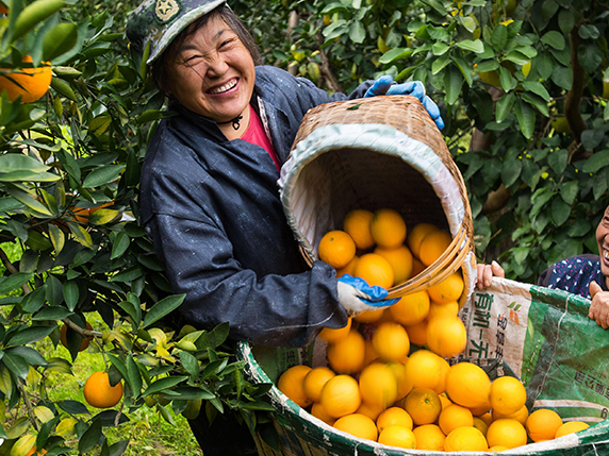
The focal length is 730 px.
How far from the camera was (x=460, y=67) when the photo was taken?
1861 millimetres

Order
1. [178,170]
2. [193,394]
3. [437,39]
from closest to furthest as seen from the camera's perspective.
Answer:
1. [193,394]
2. [178,170]
3. [437,39]

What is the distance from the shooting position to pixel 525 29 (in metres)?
2.19

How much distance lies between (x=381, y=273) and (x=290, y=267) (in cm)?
27

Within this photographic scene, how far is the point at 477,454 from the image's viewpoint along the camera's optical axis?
1.03 m

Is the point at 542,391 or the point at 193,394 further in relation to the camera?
the point at 542,391

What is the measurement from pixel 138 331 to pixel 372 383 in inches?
18.7

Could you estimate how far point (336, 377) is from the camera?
1.44 meters

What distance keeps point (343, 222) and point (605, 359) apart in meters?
0.66

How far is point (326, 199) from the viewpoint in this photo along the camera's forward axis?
66.7 inches

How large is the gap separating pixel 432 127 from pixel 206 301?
57cm

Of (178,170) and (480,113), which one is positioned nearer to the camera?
(178,170)

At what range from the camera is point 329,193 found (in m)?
1.71

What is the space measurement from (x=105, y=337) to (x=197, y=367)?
0.61 ft

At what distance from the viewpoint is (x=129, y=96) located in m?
1.61

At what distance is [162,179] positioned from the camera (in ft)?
4.79

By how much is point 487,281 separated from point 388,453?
2.21ft

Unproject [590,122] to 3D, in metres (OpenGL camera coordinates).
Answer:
(0.97, 0.36, -2.43)

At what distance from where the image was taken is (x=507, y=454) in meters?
1.02

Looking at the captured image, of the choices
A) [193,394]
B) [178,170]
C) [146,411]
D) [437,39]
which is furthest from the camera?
[146,411]

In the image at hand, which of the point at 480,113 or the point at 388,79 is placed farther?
the point at 480,113

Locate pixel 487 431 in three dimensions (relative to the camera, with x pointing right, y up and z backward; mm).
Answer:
(379, -422, -1498)

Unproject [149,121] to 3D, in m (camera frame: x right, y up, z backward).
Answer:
(-0.33, 0.23, -1.61)
